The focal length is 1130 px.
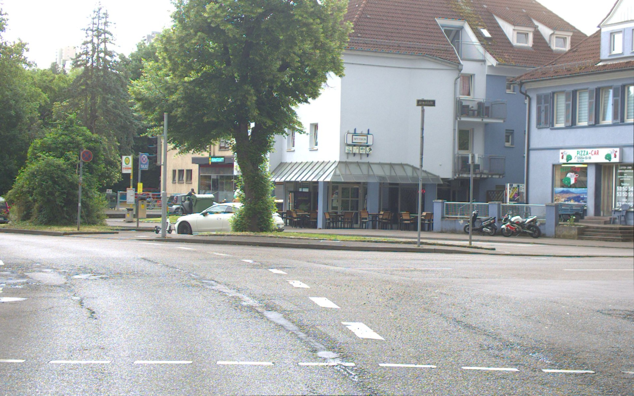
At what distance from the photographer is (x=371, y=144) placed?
56.1 metres

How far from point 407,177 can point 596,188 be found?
32.9 feet

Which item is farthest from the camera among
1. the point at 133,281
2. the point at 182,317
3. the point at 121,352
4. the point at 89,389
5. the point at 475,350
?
the point at 133,281

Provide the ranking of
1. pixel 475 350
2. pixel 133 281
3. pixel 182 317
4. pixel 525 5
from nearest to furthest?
pixel 475 350 → pixel 182 317 → pixel 133 281 → pixel 525 5

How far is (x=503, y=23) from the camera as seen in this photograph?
205 ft

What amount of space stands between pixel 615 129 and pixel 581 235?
5.37 metres

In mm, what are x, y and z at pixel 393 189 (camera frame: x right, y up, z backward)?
(4521, 280, -64911)

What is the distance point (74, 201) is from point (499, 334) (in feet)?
106

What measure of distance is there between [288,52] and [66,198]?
37.7 ft

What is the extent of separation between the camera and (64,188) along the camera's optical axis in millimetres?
42538

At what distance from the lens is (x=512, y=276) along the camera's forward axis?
22.9 meters

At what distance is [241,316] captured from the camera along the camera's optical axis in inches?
530

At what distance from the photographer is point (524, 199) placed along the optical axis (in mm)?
52655

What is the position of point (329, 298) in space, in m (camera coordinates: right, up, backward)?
(0.21, -1.47, -16.03)

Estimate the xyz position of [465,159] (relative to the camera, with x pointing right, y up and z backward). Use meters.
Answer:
(7.69, 1.72, -57.65)

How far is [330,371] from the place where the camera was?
31.0 ft

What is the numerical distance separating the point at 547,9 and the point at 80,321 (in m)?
56.0

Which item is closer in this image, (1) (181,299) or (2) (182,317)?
(2) (182,317)

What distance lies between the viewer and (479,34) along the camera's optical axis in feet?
201

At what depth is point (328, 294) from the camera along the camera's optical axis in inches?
654

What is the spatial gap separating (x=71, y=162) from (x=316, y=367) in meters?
33.8

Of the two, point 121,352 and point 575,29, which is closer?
point 121,352

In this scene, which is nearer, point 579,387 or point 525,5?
point 579,387
